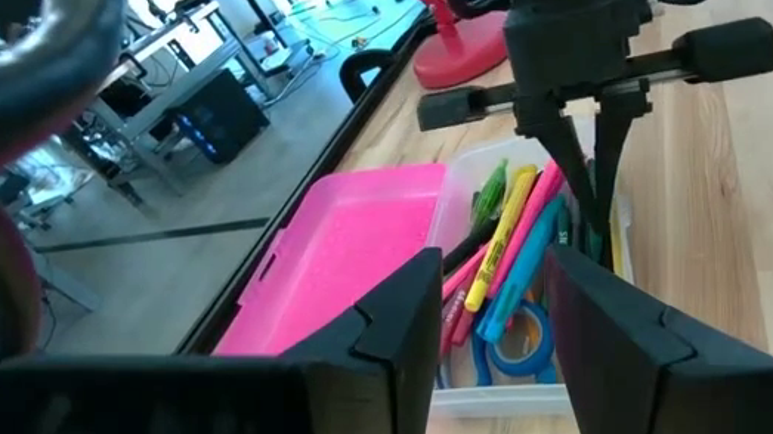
### Does the pink highlighter at column 549, row 183 lie on the left-hand or right-hand side of the gripper? Tell me briefly.
From what I can see, right.

### What is the forward (approach-axis) distance from the jaw tips to the pink highlighter at column 549, row 183, in centimetres? Tell me briefly.
Something like 21.8 cm.

